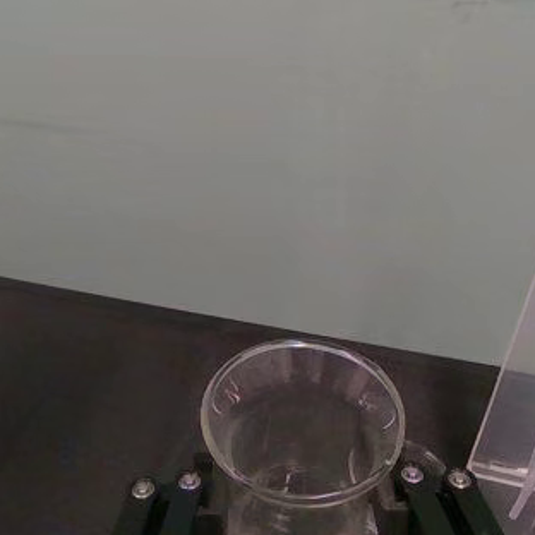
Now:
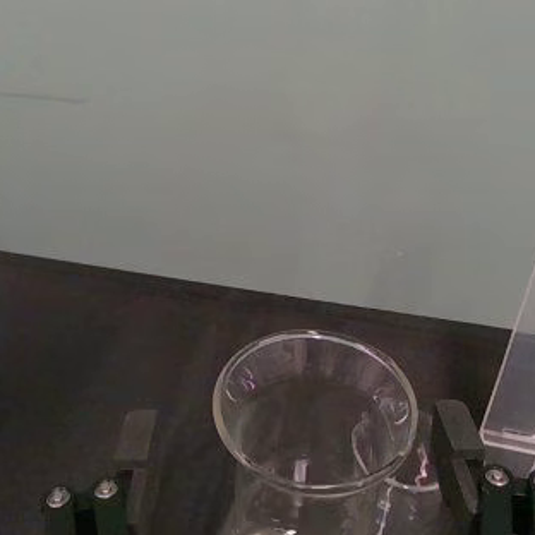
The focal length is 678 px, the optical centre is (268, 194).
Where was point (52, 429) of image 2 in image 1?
[60, 453]
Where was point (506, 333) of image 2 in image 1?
[495, 370]
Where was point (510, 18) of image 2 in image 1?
[499, 67]
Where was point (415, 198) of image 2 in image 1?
[405, 234]
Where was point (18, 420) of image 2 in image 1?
[27, 444]
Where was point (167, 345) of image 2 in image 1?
[170, 374]
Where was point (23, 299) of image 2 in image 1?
[31, 326]
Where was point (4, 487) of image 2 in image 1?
[15, 509]
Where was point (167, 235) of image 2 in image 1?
[161, 264]
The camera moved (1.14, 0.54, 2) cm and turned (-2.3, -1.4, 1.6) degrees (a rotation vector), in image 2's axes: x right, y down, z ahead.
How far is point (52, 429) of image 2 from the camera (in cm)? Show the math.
In image 1: (60, 453)
Lens distortion: small
Without the rotation = (60, 453) rotated by (2.3, 1.4, -1.6) degrees = (88, 426)
Disparity in x = 88 − 52 = 36 px
Pixels from centre = 88 − 268 = -180 px
Depth = (focal length × move right − pixels from centre × move ahead) / disparity = (678 × 1.14 − (-180) × 2) / 36 = (772.92 − (-360)) / 36 = 1132.92 / 36 = 31.5 cm
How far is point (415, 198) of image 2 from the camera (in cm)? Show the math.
In image 1: (405, 234)
Lens distortion: small
Without the rotation = (405, 234) rotated by (2.3, 1.4, -1.6) degrees = (423, 203)
Disparity in x = 423 − 415 = 8 px, too small to triangulate
Depth ≈ 66.2 cm
